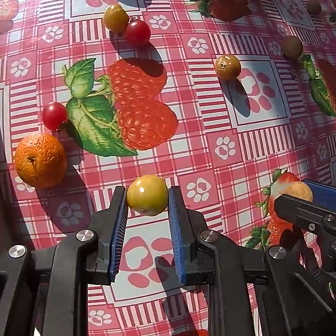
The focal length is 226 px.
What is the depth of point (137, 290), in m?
0.143
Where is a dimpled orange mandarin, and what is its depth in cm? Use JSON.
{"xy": [41, 160], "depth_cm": 12.4}
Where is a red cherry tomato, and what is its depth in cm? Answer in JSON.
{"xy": [55, 115], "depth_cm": 14.3}
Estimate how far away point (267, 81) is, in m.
0.194
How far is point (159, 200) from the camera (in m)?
0.109
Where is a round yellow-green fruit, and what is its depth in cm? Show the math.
Pixel: (146, 195)
Endpoints: (126, 195), (168, 195)
Span in pixels = 168 − 126 = 42 px
Physical span ≈ 2.1 cm
Depth = focal length × physical span / span in pixels = 226 × 2.1 / 42 = 11.3 cm
